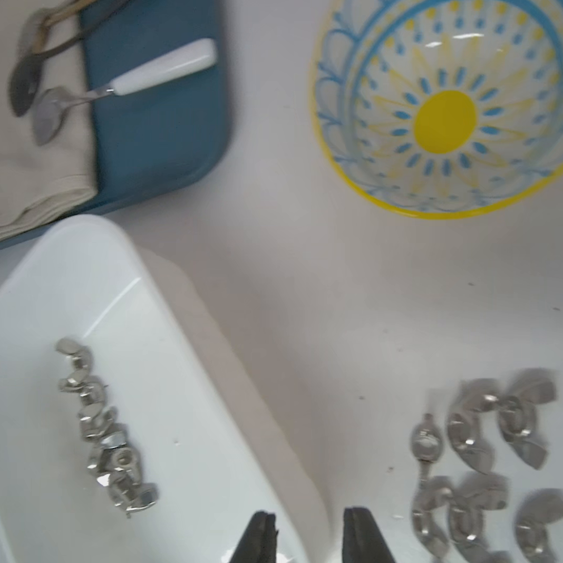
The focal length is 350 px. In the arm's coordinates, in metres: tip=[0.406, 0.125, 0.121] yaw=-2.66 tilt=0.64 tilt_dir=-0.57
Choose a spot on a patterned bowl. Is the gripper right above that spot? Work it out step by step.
Patterned bowl: at (469, 87)
Spot straight below the gripper: (349, 429)
Error right in the picture ≈ 0.061 m
Error up in the picture ≈ 0.164 m
Picture right, in the arm's axes = (cos(yaw), sin(yaw)) = (cos(-2.66), sin(-2.66)) = (-0.886, -0.463)
Picture up, in the arm's axes = (-sin(yaw), cos(yaw)) = (0.463, -0.886)
Move = error right × picture right + error up × picture up = 0.061 × (-0.886, -0.463) + 0.164 × (0.463, -0.886) = (0.022, -0.174) m
Goal = tip + move = (0.406, 0.125) + (0.022, -0.174) = (0.428, -0.049) m
Distance to move = √(0.022² + (-0.174)²) = 0.175 m
Lined up (within 0.02 m)? 0.175 ≥ 0.02, so no
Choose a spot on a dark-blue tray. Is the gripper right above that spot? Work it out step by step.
Dark-blue tray: at (163, 127)
Spot straight below the gripper: (349, 429)
Error right in the picture ≈ -0.129 m
Error up in the picture ≈ 0.186 m
Picture right, in the arm's axes = (cos(yaw), sin(yaw)) = (cos(-2.66), sin(-2.66)) = (-0.886, -0.463)
Picture up, in the arm's axes = (-sin(yaw), cos(yaw)) = (0.463, -0.886)
Move = error right × picture right + error up × picture up = -0.129 × (-0.886, -0.463) + 0.186 × (0.463, -0.886) = (0.200, -0.105) m
Goal = tip + move = (0.406, 0.125) + (0.200, -0.105) = (0.606, 0.020) m
Distance to move = √(0.200² + (-0.105)²) = 0.226 m
Lined up (within 0.02 m)? 0.226 ≥ 0.02, so no
